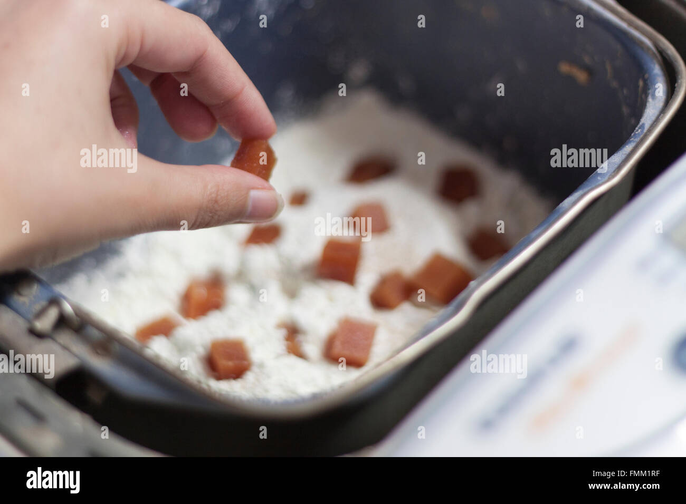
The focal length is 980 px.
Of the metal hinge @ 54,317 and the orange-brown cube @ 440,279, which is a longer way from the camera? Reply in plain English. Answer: The orange-brown cube is further away.
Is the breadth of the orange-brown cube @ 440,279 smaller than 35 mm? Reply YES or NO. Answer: YES
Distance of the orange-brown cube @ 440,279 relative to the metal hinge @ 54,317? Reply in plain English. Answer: About 152 mm.
